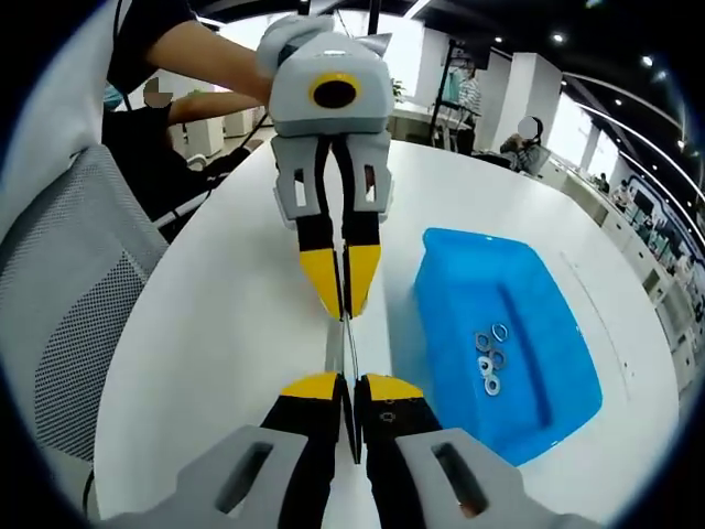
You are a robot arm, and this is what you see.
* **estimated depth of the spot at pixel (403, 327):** 16.7 cm
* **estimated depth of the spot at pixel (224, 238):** 21.7 cm
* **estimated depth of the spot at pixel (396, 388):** 9.1 cm
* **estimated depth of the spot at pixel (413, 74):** 286.4 cm
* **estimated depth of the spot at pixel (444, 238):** 16.9 cm
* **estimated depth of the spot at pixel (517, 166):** 149.9 cm
